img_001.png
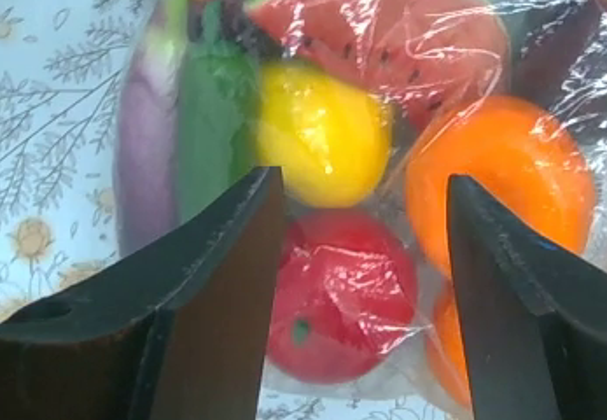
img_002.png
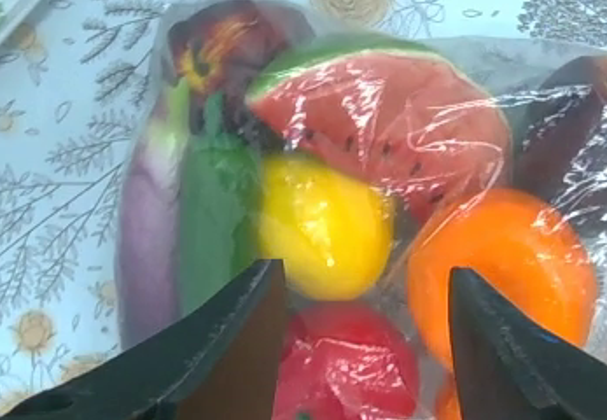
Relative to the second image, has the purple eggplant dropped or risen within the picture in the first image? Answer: risen
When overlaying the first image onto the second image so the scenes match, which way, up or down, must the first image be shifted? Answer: down
